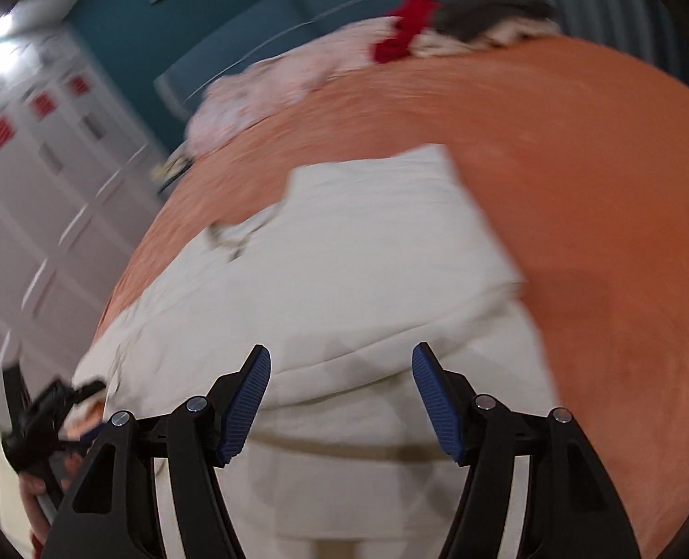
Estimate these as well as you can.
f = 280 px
Tell me the distance from the viewpoint to the surface at (403, 122). I need it in centimetres. 39.9 cm
Please report how much more distance separates the camera from the surface at (136, 245) than from the surface at (445, 150). I need it in centimetres. 101.6 cm
Which is the more faraway one, the surface at (348, 447) or the surface at (431, 229)? the surface at (431, 229)
Give me the depth of the surface at (467, 137). I need it in centimetres. 29.9 cm
I'd like the distance from the camera to the surface at (222, 60). I need it in centimetres. 111.1 cm
